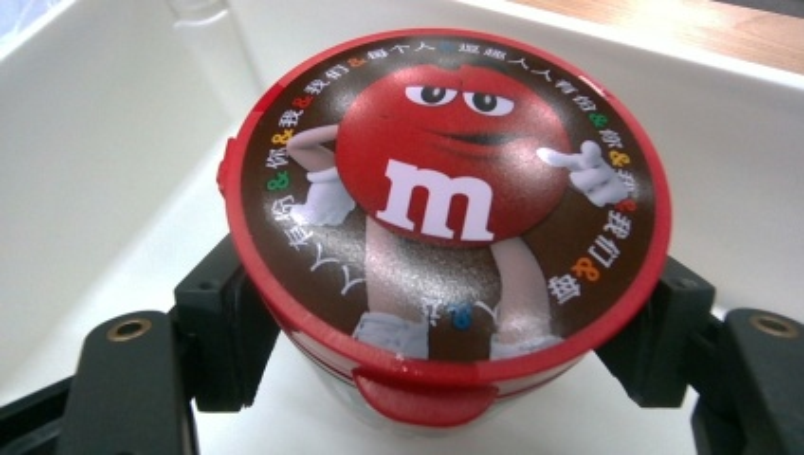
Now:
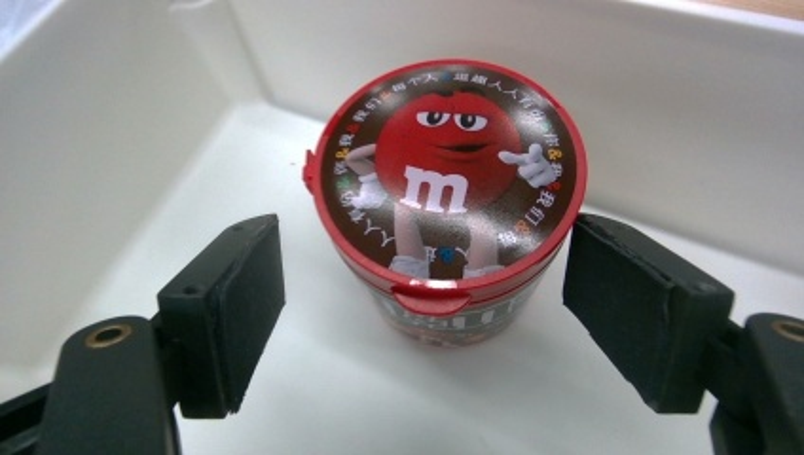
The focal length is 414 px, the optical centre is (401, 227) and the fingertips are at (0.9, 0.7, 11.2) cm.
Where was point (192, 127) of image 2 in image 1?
[188, 144]
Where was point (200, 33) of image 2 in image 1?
[203, 49]
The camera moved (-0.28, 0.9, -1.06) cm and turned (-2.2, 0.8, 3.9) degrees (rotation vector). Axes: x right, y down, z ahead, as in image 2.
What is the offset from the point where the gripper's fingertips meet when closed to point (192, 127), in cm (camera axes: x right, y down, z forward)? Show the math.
Same point in image 1: (188, 144)
Lens distortion: small
Without the rotation = (188, 144) rotated by (2.2, -0.8, -3.9) degrees = (173, 142)
Shift in x = 173 - 192 = -19 px
Pixels from centre = 173 - 401 = -228 px
Depth = (focal length × move right - pixels from centre × move ahead) / shift = (414 × (-0.28) - (-228) × (-1.06)) / (-19) = (-115.92 - 241.68) / (-19) = -357.6 / (-19) = 18.8 cm
Right of the camera = (x - centre x) × depth / focal length = (192 - 401) × 18.8 / 414 = -9.5 cm
Down from the camera = (y - centre y) × depth / focal length = (127 - 227) × 18.8 / 414 = -4.5 cm
From the fingertips = (right, down, depth) - fingertips = (-9.5, -4.5, 18.8) - (0.9, 0.7, 11.2) = (-10.4, -5.2, 7.6) cm
Between the fingers? no
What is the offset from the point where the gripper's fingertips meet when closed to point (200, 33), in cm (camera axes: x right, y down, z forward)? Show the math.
Same point in image 1: (203, 49)
Lens distortion: small
Without the rotation = (203, 49) rotated by (2.2, -0.8, -3.9) degrees = (180, 43)
Shift in x = 180 - 200 = -20 px
Pixels from centre = 180 - 401 = -221 px
Depth = (focal length × move right - pixels from centre × move ahead) / shift = (414 × (-0.28) - (-221) × (-1.06)) / (-20) = (-115.92 - 234.26) / (-20) = -350.18 / (-20) = 17.5 cm
Right of the camera = (x - centre x) × depth / focal length = (200 - 401) × 17.5 / 414 = -8.5 cm
Down from the camera = (y - centre y) × depth / focal length = (33 - 227) × 17.5 / 414 = -8.2 cm
From the fingertips = (right, down, depth) - fingertips = (-8.5, -8.2, 17.5) - (0.9, 0.7, 11.2) = (-9.4, -8.9, 6.3) cm
Between the fingers? no
